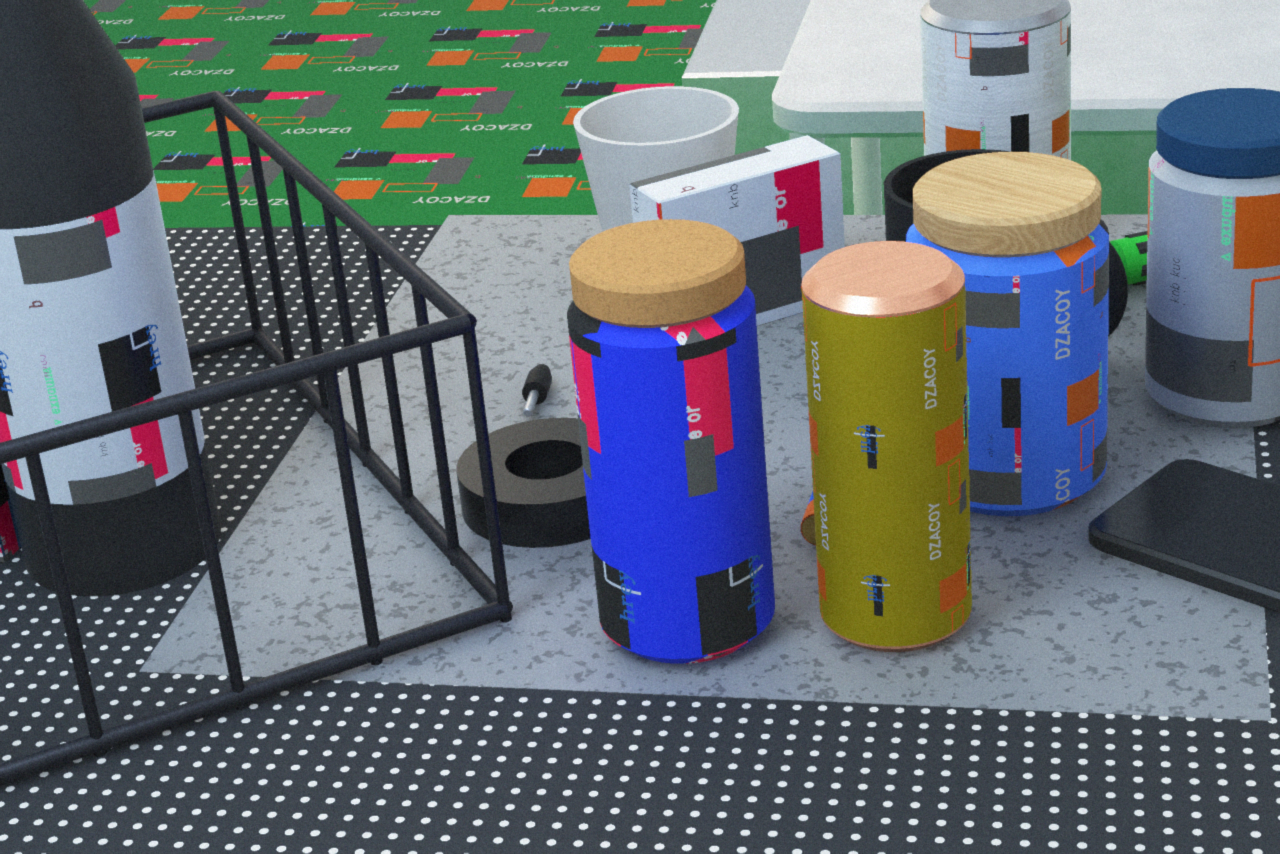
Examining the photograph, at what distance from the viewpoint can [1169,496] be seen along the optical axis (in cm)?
87.4

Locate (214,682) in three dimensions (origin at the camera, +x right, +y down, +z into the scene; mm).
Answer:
(-150, 90, 831)

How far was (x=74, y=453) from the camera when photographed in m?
0.862

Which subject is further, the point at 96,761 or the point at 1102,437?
the point at 1102,437

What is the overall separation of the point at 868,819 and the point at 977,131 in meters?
0.406

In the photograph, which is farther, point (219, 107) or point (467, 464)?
point (219, 107)

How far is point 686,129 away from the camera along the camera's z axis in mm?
1119

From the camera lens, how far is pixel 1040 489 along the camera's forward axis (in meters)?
0.875

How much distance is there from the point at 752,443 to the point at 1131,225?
1.298 ft

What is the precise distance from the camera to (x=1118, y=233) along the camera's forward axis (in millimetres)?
1110

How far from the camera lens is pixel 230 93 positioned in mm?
3446

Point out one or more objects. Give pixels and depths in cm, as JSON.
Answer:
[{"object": "can", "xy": [889, 443], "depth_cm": 76.9}, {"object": "jar", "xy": [672, 438], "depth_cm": 76.9}]

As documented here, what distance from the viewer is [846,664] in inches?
31.80

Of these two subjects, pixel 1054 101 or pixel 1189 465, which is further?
pixel 1054 101

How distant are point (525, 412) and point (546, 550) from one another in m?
0.106

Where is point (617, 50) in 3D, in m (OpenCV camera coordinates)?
(-0.033, -0.553, 3.473)

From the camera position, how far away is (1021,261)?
83.6 centimetres

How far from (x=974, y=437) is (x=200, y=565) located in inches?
11.71
